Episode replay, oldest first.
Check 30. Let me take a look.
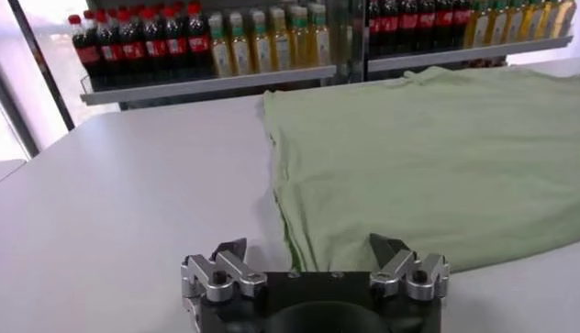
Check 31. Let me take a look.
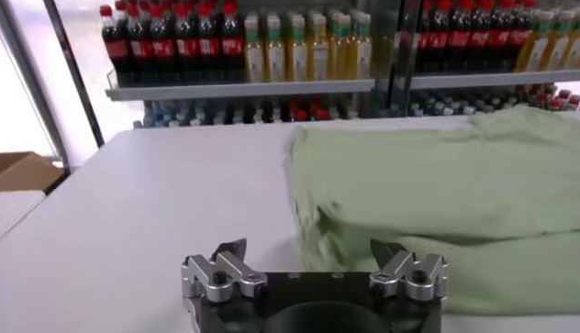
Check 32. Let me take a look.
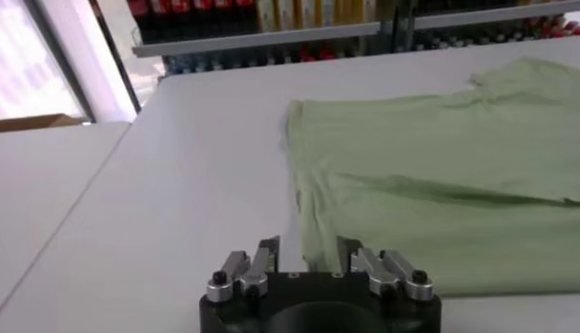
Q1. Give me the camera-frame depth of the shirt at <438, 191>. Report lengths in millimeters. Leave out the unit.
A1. 295

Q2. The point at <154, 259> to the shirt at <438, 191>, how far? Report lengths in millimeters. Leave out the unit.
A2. 277

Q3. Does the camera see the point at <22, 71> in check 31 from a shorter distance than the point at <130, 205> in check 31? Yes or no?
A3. No

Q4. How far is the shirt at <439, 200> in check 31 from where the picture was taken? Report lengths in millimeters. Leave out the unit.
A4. 328

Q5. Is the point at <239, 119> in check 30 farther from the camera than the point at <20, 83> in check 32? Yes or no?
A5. No

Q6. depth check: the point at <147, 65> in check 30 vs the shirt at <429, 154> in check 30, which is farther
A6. point at <147, 65> in check 30

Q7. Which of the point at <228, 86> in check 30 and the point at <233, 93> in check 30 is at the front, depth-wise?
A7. point at <228, 86> in check 30

